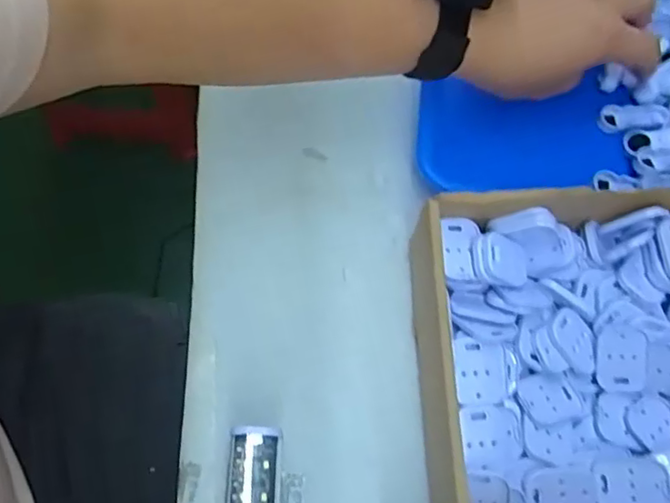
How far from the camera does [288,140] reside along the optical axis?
1.382 ft

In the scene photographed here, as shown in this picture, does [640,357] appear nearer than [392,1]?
No

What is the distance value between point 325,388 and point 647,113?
1.021 ft

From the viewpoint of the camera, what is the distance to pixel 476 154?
1.468 ft

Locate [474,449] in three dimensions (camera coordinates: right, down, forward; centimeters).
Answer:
(7.6, 10.9, 32.8)

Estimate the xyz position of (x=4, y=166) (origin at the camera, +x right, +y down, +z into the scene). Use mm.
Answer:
(-675, -172, 1163)

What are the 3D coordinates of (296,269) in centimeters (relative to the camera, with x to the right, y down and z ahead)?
(-2.6, 1.2, 39.3)

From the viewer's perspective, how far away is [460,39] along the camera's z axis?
35.1 cm

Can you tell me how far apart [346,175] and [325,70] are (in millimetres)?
86

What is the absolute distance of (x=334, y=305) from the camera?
0.382 meters

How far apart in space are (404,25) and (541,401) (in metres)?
0.236

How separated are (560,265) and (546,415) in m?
0.093

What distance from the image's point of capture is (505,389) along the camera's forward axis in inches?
13.60

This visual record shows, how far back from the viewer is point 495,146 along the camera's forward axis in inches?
17.77

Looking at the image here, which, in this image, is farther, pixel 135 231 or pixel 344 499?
pixel 135 231

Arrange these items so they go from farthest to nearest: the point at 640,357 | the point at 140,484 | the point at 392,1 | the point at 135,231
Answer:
the point at 135,231, the point at 140,484, the point at 640,357, the point at 392,1

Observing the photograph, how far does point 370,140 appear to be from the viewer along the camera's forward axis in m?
0.426

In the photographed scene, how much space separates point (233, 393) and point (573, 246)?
0.231m

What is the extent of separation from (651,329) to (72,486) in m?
0.386

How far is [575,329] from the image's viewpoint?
370 mm

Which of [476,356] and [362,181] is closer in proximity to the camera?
[476,356]

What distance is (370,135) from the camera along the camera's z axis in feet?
1.400

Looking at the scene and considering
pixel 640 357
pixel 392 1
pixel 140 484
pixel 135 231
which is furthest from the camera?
pixel 135 231
